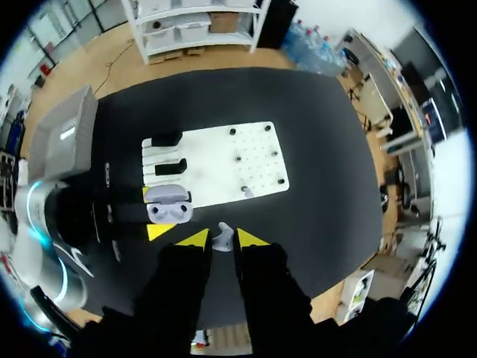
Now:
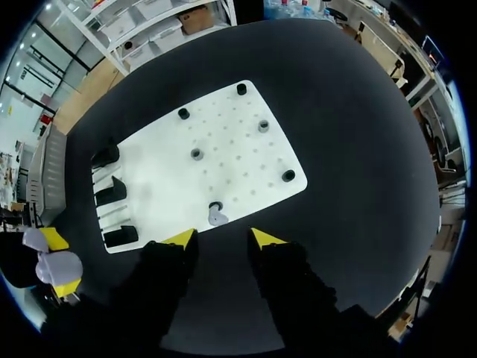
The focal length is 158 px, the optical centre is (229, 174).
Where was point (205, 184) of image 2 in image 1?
[239, 176]
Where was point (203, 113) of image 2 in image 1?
[243, 135]
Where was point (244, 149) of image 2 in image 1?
[262, 163]
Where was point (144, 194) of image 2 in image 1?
[196, 174]
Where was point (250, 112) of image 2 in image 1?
[269, 144]
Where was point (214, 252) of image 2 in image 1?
[235, 215]
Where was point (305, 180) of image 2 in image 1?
[288, 186]
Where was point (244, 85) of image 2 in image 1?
[269, 126]
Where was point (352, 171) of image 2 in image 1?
[313, 187]
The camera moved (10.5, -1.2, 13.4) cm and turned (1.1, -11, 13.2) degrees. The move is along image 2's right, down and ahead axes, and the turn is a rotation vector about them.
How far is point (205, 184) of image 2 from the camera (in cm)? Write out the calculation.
In image 1: (239, 176)
Lens distortion: small
With the camera's turn undone = (239, 176) rotated by (-1.1, 11, -13.2) degrees = (271, 173)
Shift in x = 271 - 205 = 66 px
Pixels from centre = 271 - 229 = 42 px
Depth = (focal length * move right - pixels from centre * move ahead) / shift = (158 * 10.5 - 42 * 13.4) / 66 = (1659 - 562.8) / 66 = 1096.2 / 66 = 16.6 cm
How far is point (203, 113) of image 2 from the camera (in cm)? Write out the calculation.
In image 1: (243, 135)
Lens distortion: small
With the camera's turn undone = (243, 135) rotated by (-1.1, 11, -13.2) degrees = (265, 131)
Shift in x = 265 - 203 = 62 px
Pixels from centre = 265 - 229 = 36 px
Depth = (focal length * move right - pixels from centre * move ahead) / shift = (158 * 10.5 - 36 * 13.4) / 62 = (1659 - 482.4) / 62 = 1176.6 / 62 = 19.0 cm
